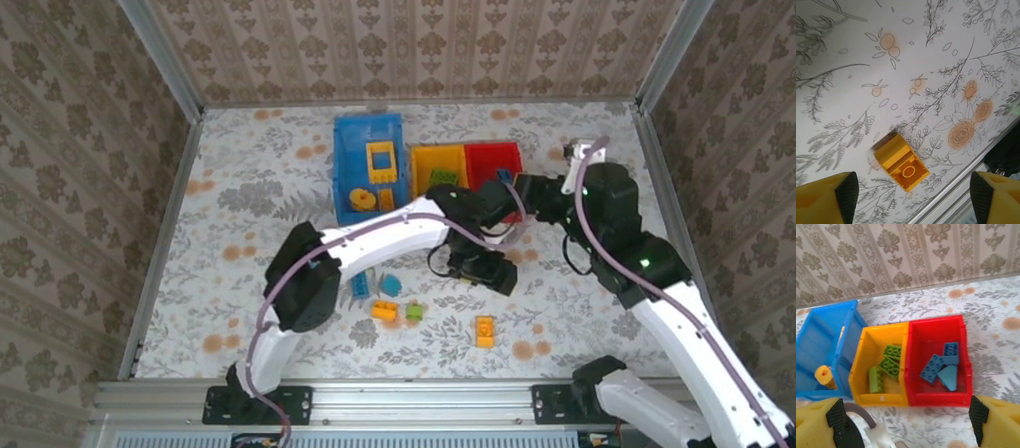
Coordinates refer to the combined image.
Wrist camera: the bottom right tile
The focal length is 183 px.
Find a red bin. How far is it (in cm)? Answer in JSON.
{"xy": [936, 398], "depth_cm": 33.8}
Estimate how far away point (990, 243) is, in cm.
48.8
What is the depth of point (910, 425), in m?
0.363
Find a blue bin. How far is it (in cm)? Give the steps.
Position in the image: (805, 340)
Endpoints: (813, 400), (831, 304)
Size in the image = sqrt((831 - 813)^2 + (400 - 304)^2) = 98 px
True size ≈ 24.7 cm
Depth = focal length * true size / size in the image = 183 * 24.7 / 98 = 46.1 cm
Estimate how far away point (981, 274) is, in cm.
56.5
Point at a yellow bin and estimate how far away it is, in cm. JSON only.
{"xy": [880, 398], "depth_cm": 37.4}
